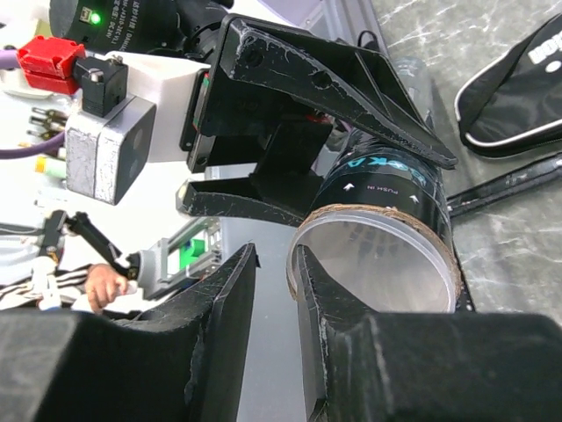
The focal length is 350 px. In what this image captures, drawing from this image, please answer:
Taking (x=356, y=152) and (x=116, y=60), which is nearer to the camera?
(x=116, y=60)

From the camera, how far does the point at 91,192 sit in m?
0.156

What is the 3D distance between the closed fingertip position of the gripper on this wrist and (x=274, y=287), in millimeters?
487

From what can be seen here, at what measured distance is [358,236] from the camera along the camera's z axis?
136 mm

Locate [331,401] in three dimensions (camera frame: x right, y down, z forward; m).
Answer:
(0.008, 0.034, 0.061)

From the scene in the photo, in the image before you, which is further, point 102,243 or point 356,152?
point 102,243

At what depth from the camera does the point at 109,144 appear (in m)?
0.140

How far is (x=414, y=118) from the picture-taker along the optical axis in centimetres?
18.8

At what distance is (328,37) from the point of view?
63.3cm

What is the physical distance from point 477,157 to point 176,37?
0.335 meters

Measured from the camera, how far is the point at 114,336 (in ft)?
0.133

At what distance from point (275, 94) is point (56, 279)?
973mm

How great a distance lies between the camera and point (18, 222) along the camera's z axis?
2.069 metres

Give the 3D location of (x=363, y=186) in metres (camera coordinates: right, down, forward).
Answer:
(0.030, -0.009, 0.138)

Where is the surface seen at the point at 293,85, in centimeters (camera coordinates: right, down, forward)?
(0.3, -5.7, 15.8)

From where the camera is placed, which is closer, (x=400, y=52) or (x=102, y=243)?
(x=400, y=52)

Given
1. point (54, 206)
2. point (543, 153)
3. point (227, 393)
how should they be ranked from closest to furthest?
point (227, 393) → point (543, 153) → point (54, 206)

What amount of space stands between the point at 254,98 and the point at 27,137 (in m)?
2.578

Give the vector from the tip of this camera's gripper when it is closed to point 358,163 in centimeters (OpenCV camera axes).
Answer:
(3.8, -3.9, 0.8)

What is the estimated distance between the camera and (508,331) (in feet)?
0.105

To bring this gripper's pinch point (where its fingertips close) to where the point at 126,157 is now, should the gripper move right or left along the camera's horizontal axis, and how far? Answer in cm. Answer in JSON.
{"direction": "left", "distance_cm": 6.6}

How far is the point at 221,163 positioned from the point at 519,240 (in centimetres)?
30.2

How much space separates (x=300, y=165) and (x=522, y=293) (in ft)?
0.845

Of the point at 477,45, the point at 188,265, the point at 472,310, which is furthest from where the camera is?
the point at 188,265

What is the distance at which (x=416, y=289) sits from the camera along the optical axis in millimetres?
136

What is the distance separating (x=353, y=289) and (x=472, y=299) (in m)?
0.277

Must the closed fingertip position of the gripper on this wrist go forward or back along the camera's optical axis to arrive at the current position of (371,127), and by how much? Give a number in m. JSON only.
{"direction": "forward", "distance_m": 0.019}
